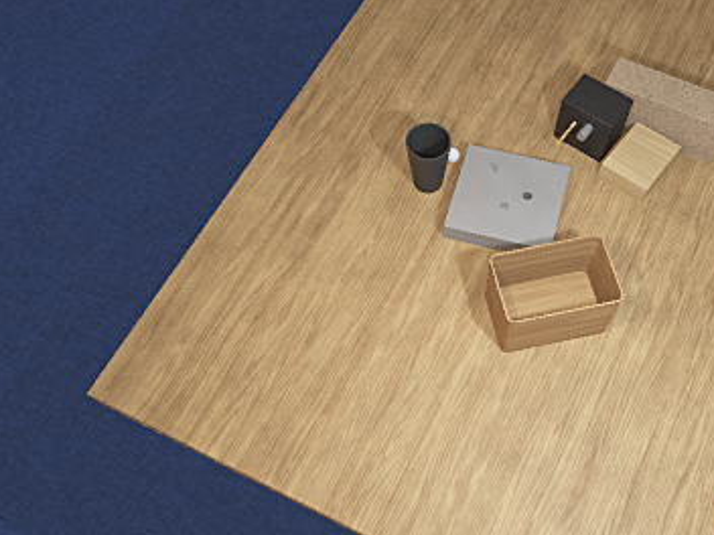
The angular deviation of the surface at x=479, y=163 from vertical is 90 degrees.
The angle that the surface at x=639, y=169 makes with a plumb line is 90 degrees.
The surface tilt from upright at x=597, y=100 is 90 degrees.
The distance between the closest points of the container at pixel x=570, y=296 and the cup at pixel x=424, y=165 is 17.7 cm.
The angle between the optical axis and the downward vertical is 29 degrees.
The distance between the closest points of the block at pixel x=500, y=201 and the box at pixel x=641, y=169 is 4.7 cm.
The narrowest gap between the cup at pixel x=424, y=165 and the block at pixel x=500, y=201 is 2.2 cm.
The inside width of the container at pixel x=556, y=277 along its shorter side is 10.0 cm.
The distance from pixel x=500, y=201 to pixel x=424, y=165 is 12.6 cm.
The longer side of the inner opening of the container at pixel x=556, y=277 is 15.4 cm.
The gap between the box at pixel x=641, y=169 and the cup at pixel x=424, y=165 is 23.6 cm.
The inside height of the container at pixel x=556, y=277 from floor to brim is 10.0 cm.
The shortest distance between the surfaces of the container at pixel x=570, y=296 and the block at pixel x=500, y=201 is 2.5 cm.
